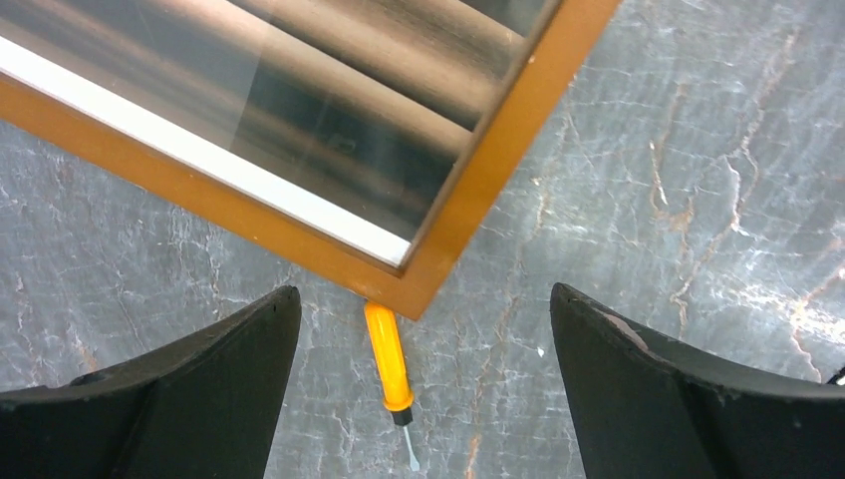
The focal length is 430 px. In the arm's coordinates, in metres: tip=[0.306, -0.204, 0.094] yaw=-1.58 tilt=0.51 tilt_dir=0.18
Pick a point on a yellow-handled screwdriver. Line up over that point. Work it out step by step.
Yellow-handled screwdriver: pixel (380, 316)
Where the gripper would land: (439, 228)
Gap right in the picture ~ -0.033 m
Gap up in the picture ~ -0.056 m
Picture right, in the arm's axes = (cos(yaw), sin(yaw)) = (cos(-1.58), sin(-1.58)) = (-0.009, -1.000)
Picture up, in the arm's axes = (-sin(yaw), cos(yaw)) = (1.000, -0.009)
Move = gap right * picture right + gap up * picture up = -0.033 * (-0.009, -1.000) + (-0.056) * (1.000, -0.009) = (-0.056, 0.034) m
Goal = tip + move = (0.306, -0.204) + (-0.056, 0.034) = (0.250, -0.170) m
Distance to move = sqrt((-0.056)**2 + 0.034**2) = 0.066 m
Already lined up (within 0.02 m)? 0.066 >= 0.02, so no
